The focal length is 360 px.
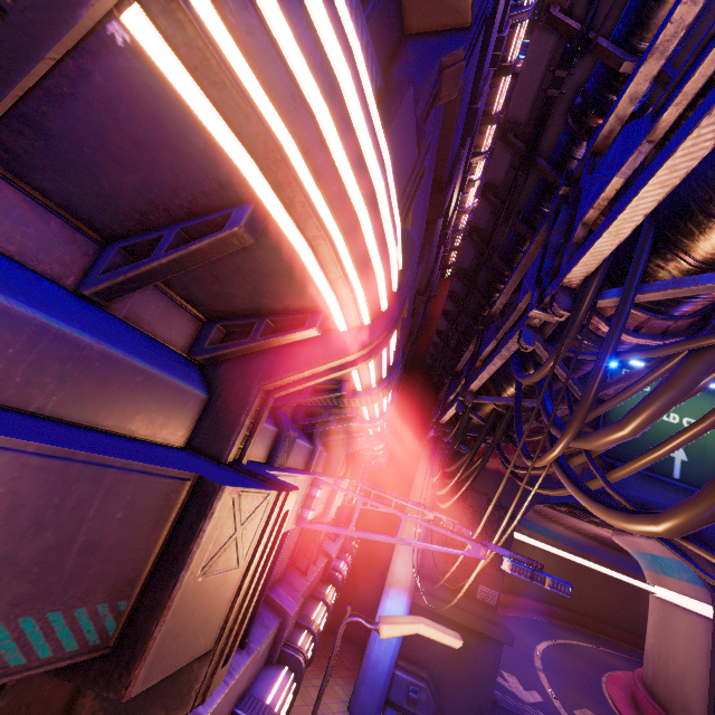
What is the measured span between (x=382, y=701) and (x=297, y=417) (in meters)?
14.7

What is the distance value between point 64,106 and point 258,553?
1.96m

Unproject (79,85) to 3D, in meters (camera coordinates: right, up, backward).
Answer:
(-0.78, 0.76, -1.00)

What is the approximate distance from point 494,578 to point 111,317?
20.6m

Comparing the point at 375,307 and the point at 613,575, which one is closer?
the point at 375,307

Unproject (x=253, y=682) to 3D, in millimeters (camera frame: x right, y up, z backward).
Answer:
(-1508, -4684, -5160)

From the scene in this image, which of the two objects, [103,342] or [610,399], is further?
[610,399]

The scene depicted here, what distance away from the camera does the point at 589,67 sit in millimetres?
5848

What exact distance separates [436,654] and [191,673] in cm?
1928

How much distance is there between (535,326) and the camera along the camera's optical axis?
17.0 feet

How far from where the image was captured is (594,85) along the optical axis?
5.39 metres

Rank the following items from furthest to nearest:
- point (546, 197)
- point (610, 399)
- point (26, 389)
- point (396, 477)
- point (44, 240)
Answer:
point (396, 477), point (546, 197), point (610, 399), point (44, 240), point (26, 389)

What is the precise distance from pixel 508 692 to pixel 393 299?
91.8 ft

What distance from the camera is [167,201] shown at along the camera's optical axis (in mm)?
1347

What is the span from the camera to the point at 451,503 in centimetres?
1257

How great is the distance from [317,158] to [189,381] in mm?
1391

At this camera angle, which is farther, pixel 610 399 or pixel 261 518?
pixel 610 399

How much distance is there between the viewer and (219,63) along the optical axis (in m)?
0.96

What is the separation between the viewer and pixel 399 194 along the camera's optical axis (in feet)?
8.04

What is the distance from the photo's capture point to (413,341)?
1806 centimetres

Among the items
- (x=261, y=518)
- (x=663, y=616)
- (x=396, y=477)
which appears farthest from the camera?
(x=663, y=616)

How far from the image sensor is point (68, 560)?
111 centimetres

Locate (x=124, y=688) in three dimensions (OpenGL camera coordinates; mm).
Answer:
(-807, -1147, -1238)
